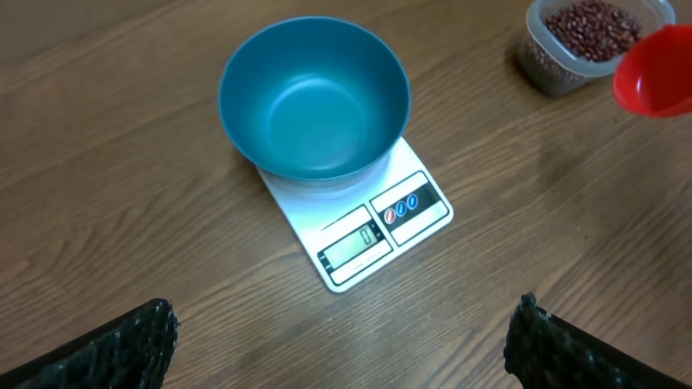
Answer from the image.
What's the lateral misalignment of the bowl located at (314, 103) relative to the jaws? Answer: Left 3.5 cm.
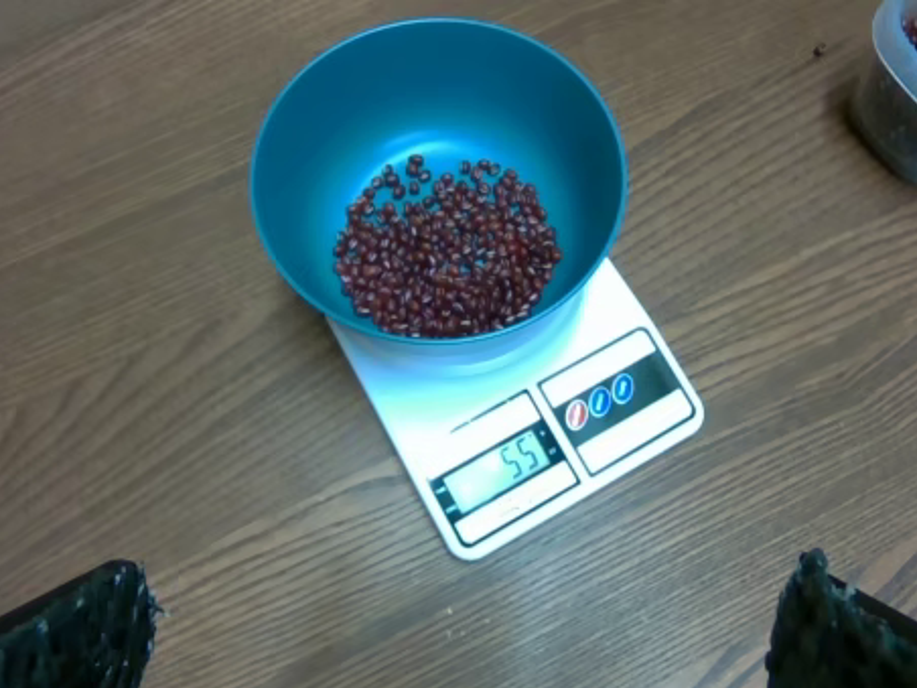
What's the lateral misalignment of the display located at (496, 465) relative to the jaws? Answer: Right 1.2 cm.
